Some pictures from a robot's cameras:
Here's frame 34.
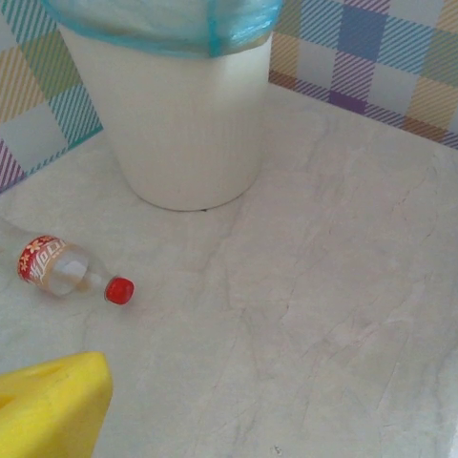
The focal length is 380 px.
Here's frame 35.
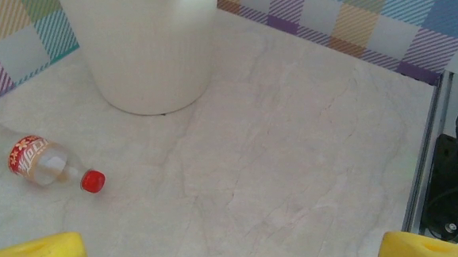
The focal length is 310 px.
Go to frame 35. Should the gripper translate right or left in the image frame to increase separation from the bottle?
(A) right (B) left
A
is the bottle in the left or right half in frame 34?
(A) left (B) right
A
